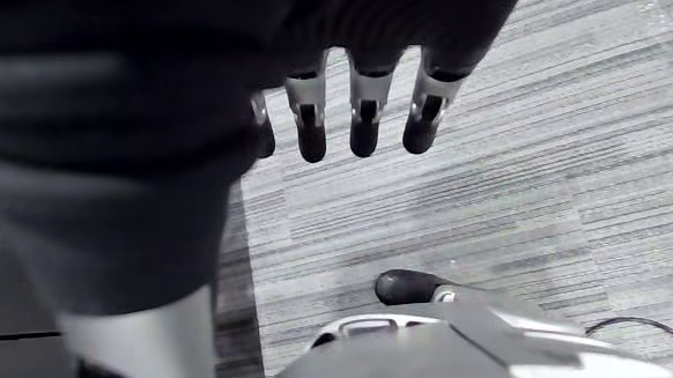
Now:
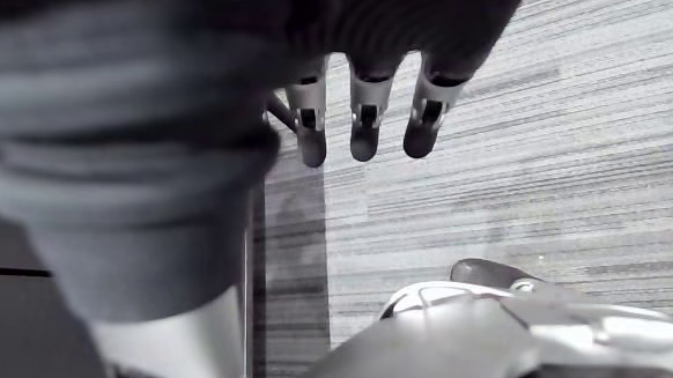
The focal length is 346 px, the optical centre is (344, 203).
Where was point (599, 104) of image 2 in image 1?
[484, 119]
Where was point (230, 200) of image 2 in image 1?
on the gripper
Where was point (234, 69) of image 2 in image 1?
on the gripper
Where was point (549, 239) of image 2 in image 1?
[458, 244]
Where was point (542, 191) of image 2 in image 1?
[446, 200]
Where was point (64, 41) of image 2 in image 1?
moved
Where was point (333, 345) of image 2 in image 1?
out of view
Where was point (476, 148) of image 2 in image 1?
[387, 165]
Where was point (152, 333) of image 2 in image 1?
on the gripper
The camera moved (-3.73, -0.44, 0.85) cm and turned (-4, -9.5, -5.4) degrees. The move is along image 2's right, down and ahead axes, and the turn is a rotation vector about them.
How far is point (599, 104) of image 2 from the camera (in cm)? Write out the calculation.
In image 1: (484, 119)
Lens distortion: small
Without the rotation = (484, 119) rotated by (4, 9.5, 5.4) degrees = (570, 102)
Disparity in x = 570 - 599 = -29 px
Pixels from centre = 570 - 344 = 226 px
Depth = (focal length · move right - pixels from centre · move ahead) / disparity = (346 · (-3.73) - 226 · 0.85) / (-29) = (-1290.58 - 192.1) / (-29) = -1482.68 / (-29) = 51.1 cm
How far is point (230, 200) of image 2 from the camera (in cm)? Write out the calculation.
In image 1: it moves with the camera, so can't triangulate
Depth by eye ≈ 5.7 cm
